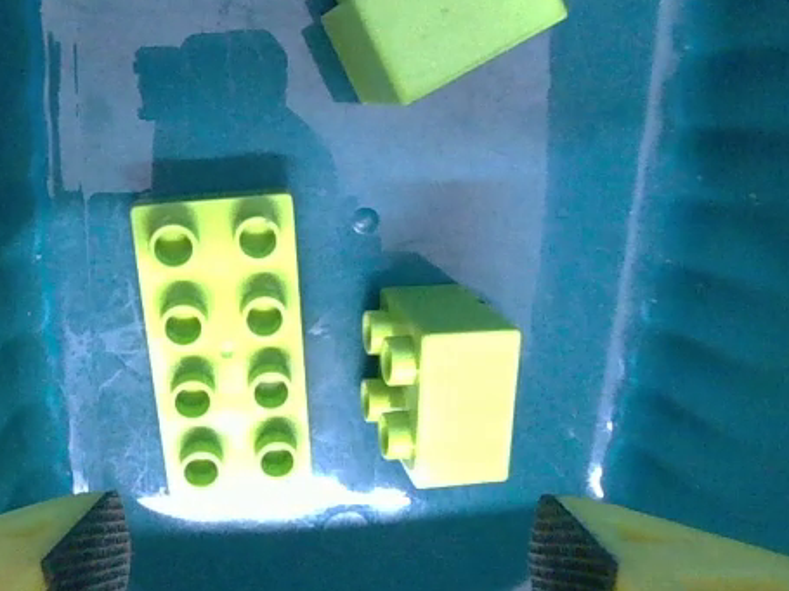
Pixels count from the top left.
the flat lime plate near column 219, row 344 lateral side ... Left.
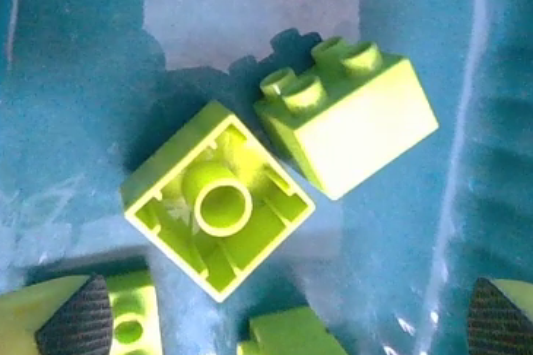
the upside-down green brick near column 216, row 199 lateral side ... Left.
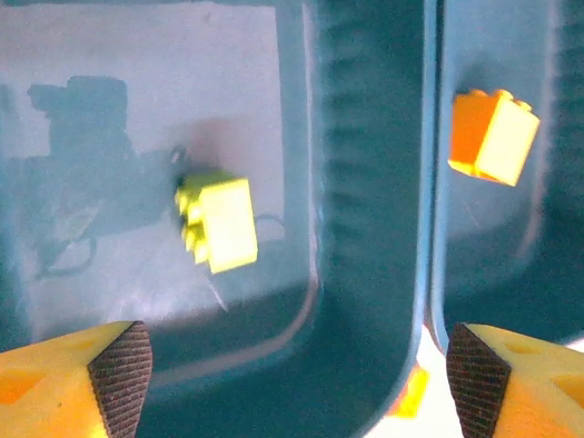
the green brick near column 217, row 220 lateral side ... Left.
